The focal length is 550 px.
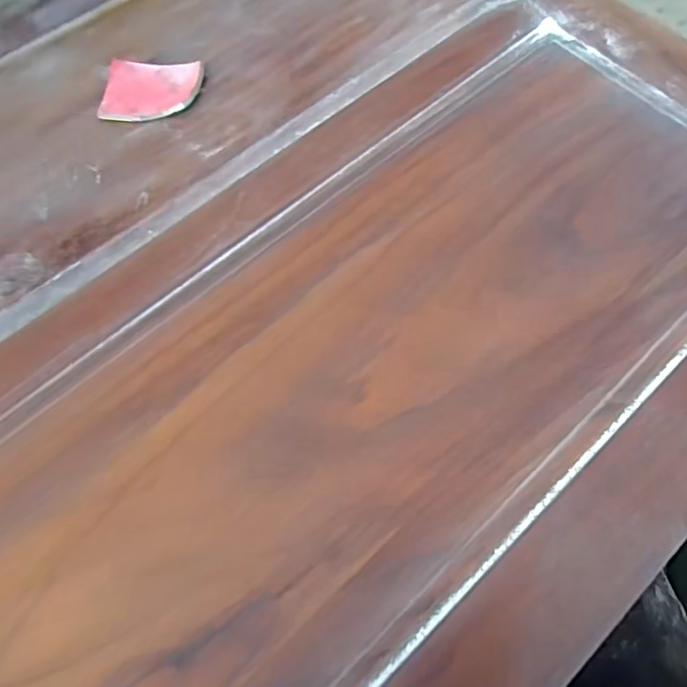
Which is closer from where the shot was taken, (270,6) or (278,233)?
(278,233)

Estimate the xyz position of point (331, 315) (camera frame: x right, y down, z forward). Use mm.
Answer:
(-7, -26, 468)

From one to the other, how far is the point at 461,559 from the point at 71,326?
1.222 feet

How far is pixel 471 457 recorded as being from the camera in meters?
0.415

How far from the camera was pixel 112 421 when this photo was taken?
46.0 cm

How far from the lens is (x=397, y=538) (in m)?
0.405

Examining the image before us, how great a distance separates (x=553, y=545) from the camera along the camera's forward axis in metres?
0.383

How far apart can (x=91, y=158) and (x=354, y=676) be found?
50.8cm

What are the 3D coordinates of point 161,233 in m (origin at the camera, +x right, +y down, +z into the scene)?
(-0.166, -0.105, 0.533)

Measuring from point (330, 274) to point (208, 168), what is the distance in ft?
0.570

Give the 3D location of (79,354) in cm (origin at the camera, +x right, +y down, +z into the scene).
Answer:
(-21.4, 0.5, 49.3)

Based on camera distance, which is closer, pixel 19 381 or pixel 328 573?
pixel 328 573

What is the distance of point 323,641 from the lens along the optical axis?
1.282 feet

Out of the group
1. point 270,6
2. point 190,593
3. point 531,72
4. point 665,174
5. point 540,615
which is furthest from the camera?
point 270,6

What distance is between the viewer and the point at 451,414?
0.426 meters

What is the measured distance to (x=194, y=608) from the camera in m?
0.409

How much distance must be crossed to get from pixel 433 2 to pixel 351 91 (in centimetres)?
15.9

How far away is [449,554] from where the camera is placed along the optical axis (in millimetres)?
398

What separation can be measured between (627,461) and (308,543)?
0.239 m

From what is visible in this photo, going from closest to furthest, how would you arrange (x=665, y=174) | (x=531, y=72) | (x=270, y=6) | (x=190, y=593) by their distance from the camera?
(x=190, y=593)
(x=665, y=174)
(x=531, y=72)
(x=270, y=6)

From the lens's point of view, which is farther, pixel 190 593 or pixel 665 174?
pixel 665 174

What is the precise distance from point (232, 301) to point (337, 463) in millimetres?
168

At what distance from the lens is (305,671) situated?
1.271 ft
